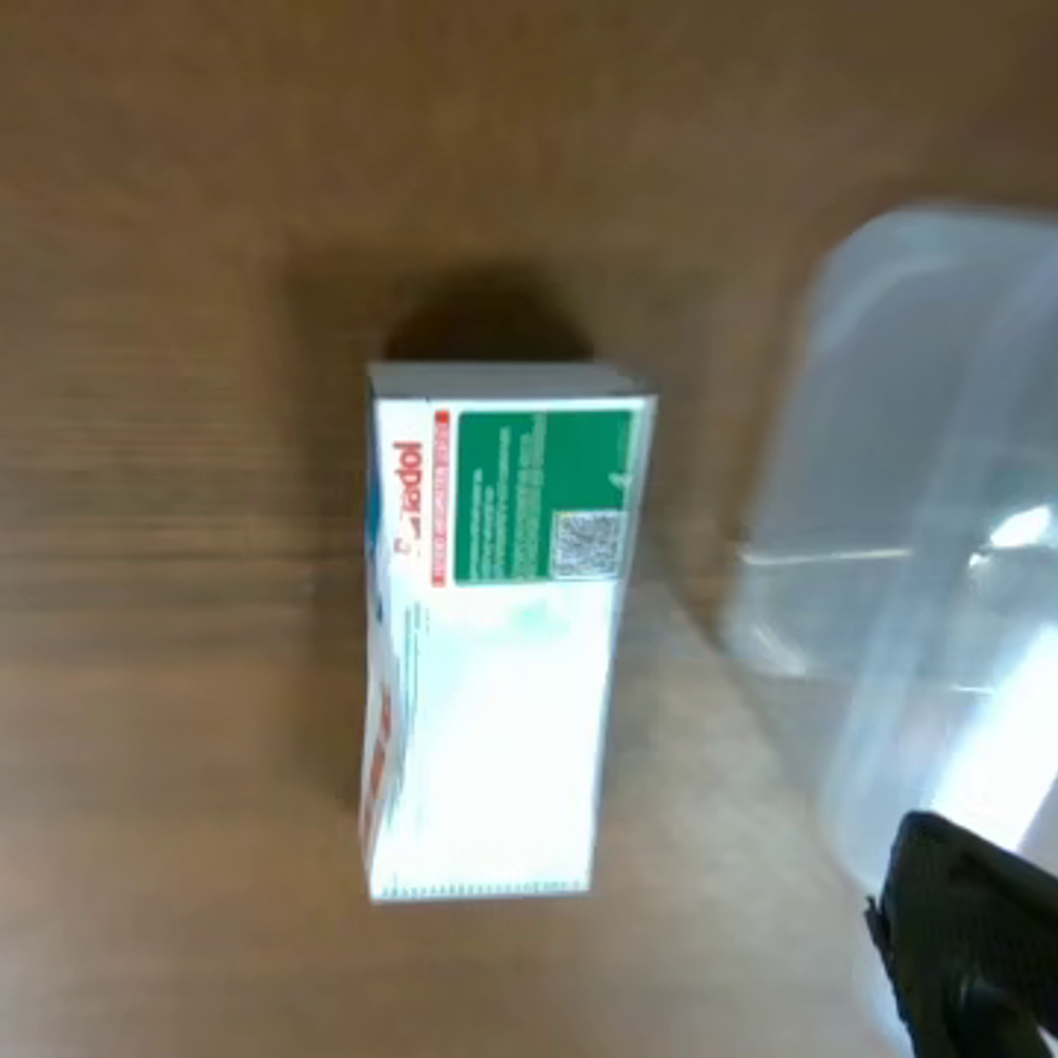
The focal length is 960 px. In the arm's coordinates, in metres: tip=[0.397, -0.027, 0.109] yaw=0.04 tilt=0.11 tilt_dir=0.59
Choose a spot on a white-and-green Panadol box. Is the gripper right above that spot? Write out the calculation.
White-and-green Panadol box: pixel (509, 442)
Spot straight below the gripper: (384, 528)
Offset right in the image ≈ 0.023 m
Offset up in the image ≈ 0.016 m
Image right, in the arm's axes = (cos(yaw), sin(yaw)) = (cos(0.04), sin(0.04)) = (0.999, 0.040)
Image up, in the arm's axes = (-sin(yaw), cos(yaw)) = (-0.040, 0.999)
Move = offset right × image right + offset up × image up = 0.023 × (0.999, 0.040) + 0.016 × (-0.040, 0.999) = (0.022, 0.017) m
Goal = tip + move = (0.397, -0.027) + (0.022, 0.017) = (0.419, -0.010) m
Length of the move = √(0.022² + 0.017²) = 0.028 m
Lined up (within 0.02 m)? 0.028 ≥ 0.02, so no
